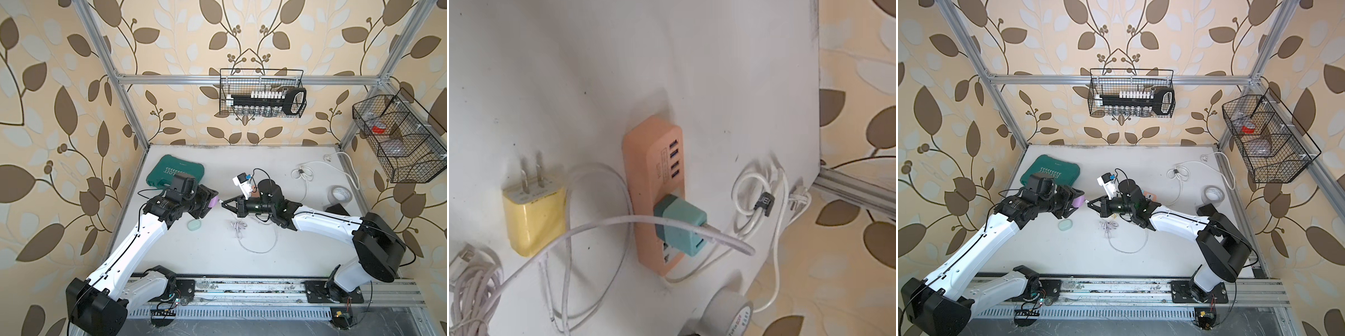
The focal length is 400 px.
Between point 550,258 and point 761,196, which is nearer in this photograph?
point 550,258

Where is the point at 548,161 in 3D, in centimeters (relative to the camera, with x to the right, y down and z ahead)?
(-9.5, -0.4, 29.7)

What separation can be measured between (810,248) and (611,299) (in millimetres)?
579

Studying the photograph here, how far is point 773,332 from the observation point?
31.72 inches

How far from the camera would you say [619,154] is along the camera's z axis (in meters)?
0.359

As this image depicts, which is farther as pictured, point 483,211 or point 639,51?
point 639,51

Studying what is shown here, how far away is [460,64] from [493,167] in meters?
0.064

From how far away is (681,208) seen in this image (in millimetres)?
368

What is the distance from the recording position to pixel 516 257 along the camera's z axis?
0.972 feet

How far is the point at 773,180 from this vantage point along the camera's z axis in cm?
67.4

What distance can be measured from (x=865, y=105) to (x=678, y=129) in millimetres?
476

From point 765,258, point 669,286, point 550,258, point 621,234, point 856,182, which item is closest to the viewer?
point 550,258

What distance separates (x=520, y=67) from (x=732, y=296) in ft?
1.670

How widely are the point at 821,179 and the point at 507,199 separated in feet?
2.563

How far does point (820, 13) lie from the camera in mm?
641

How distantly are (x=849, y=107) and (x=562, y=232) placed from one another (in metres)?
0.608

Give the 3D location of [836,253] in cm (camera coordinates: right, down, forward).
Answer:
(32.5, 17.0, 85.8)

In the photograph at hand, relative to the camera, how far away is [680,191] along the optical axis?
0.403m

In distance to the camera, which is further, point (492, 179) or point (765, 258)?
point (765, 258)

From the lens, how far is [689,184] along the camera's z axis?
47.8 cm

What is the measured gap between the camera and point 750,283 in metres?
0.776

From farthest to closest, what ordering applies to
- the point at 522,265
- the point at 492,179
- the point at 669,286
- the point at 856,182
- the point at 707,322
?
the point at 856,182 → the point at 707,322 → the point at 669,286 → the point at 522,265 → the point at 492,179

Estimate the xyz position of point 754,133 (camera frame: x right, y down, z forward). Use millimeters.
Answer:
(106, -38, 574)
